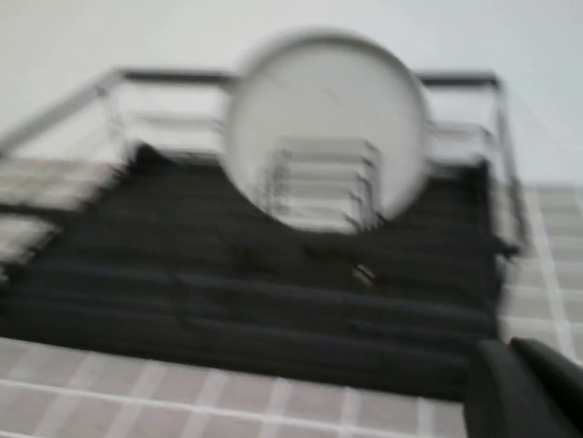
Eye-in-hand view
### What distance separates the spot at pixel <562, 97> from the camera?
593 millimetres.

### What distance separates the spot at pixel <476, 206> from the camera?
574 millimetres.

### What distance separates the spot at pixel <235, 135> from the camera?
562 millimetres.

### What distance separates the spot at pixel <416, 366> from the camera?
387 millimetres.

### What distance separates the spot at pixel <147, 253> from the camera?
503 millimetres.

### What distance separates the spot at pixel <496, 205> from the camera?
586 millimetres.

### Where along the depth axis is the spot at pixel <186, 115>, counting from the camera?
666 millimetres.

